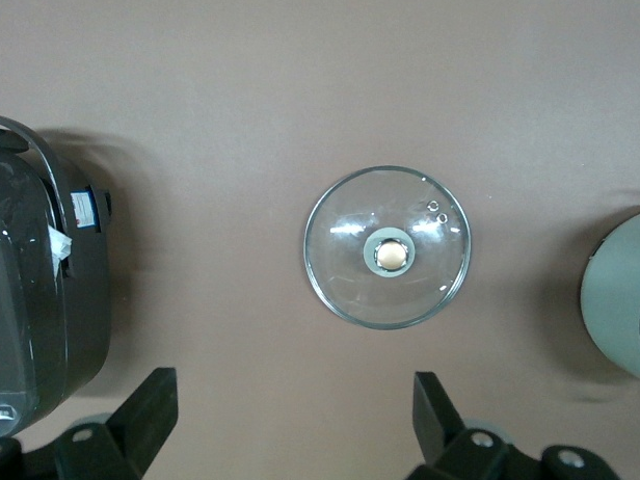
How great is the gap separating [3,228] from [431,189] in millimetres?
525

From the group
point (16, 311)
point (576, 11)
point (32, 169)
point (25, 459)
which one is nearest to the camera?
point (25, 459)

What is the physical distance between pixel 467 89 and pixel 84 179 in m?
0.538

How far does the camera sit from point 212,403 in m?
0.638

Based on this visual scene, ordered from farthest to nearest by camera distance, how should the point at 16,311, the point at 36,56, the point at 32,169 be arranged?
the point at 36,56, the point at 32,169, the point at 16,311

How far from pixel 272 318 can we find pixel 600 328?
1.484ft

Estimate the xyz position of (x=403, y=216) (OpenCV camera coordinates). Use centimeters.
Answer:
(12.1, -3.4, 58.1)

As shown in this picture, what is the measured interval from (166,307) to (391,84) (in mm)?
467

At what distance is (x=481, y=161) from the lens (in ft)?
1.857

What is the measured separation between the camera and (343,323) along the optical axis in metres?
0.609

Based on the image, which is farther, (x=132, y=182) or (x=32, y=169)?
(x=132, y=182)

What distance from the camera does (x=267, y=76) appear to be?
565 millimetres

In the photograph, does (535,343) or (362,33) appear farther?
(535,343)

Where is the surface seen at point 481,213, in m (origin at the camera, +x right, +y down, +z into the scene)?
(0.232, -0.038, 0.576)

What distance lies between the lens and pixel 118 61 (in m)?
0.572

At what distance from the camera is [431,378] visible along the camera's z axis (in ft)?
0.486

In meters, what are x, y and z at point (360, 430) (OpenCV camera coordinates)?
(0.063, 0.300, 0.630)

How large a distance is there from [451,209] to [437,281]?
10.7cm

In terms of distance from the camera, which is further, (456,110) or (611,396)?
(611,396)

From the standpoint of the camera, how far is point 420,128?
56.4 cm

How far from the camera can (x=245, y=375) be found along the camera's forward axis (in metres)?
0.628

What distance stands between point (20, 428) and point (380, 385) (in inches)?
18.52

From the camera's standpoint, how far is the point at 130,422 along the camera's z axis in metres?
0.114
